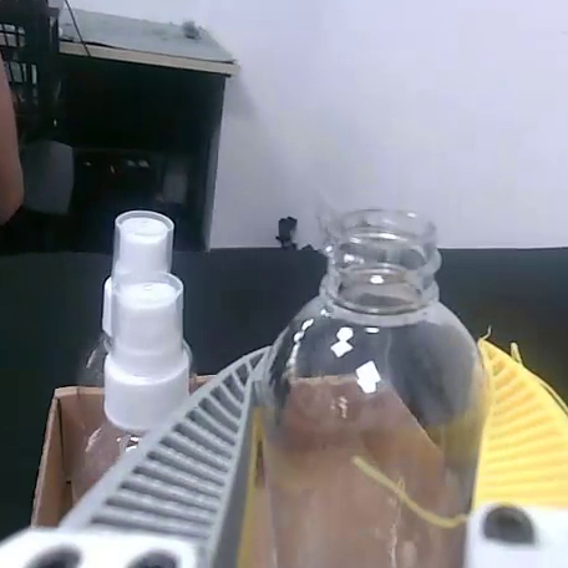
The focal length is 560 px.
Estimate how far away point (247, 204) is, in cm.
205.4
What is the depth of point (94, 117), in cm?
165.1
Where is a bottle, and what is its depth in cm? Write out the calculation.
Pixel: (373, 384)
Opposite edges: (257, 389), (486, 389)
Apparent span = 486 - 257 = 229 px
True span ≈ 4.4 cm
Depth = focal length × true span / apparent span = 560 × 4.4 / 229 = 10.8 cm
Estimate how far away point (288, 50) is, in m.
1.822
